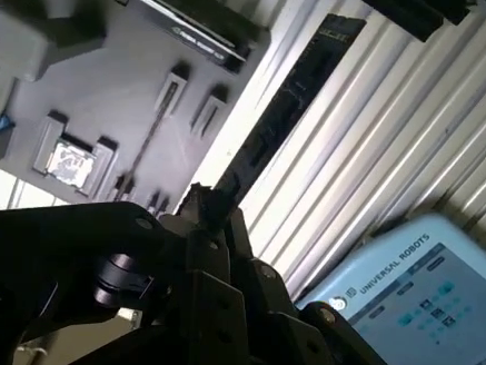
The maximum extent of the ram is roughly 2.4 inches.
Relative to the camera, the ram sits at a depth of 5.5 inches.
